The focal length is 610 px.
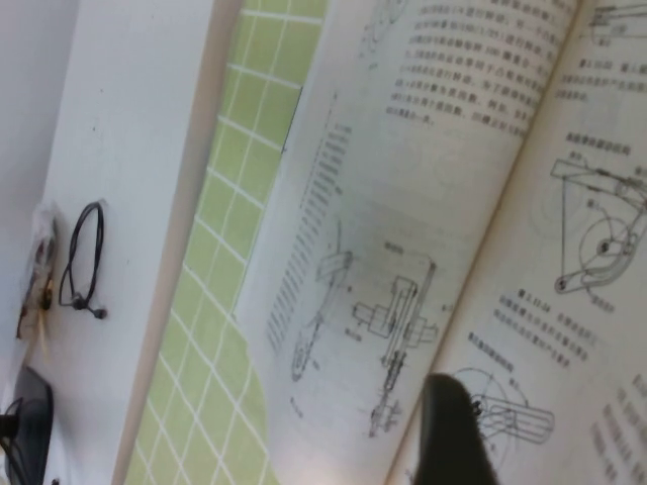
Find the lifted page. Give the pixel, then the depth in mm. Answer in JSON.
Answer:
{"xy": [566, 303], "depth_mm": 193}

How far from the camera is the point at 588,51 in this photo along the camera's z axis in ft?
0.65

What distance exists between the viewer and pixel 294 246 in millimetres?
341

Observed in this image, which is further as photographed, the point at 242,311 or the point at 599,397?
the point at 242,311

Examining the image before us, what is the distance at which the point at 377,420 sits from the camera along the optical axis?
8.96 inches

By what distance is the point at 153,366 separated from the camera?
1.849 feet

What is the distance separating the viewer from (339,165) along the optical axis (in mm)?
284

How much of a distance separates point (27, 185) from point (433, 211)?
1049 mm

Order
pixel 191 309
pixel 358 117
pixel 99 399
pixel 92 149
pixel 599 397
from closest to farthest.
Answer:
1. pixel 599 397
2. pixel 358 117
3. pixel 191 309
4. pixel 99 399
5. pixel 92 149

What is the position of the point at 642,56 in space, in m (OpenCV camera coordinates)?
(0.097, -0.060, 0.187)

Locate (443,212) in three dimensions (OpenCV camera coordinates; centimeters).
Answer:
(4.2, -1.5, 21.0)

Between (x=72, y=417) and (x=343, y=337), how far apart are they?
1.929 ft

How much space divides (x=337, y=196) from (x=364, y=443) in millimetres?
101

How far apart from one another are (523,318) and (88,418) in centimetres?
58.2

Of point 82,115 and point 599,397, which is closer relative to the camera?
point 599,397

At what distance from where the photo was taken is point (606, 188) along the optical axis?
0.19 meters

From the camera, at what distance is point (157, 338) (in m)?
0.57

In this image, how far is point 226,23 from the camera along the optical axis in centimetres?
53.2
